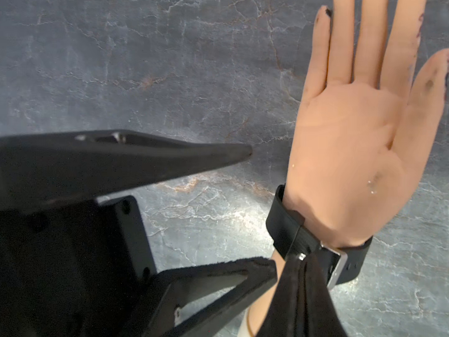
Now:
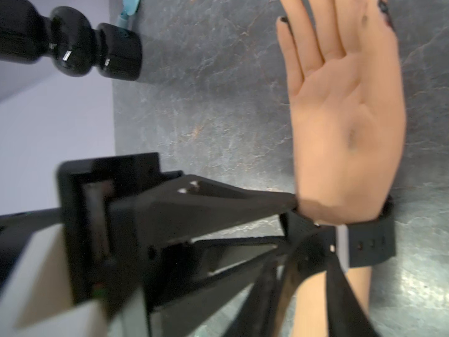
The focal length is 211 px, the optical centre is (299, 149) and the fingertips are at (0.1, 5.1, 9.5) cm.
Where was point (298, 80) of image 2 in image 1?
[319, 82]
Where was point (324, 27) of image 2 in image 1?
[368, 47]
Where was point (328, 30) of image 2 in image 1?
[372, 53]
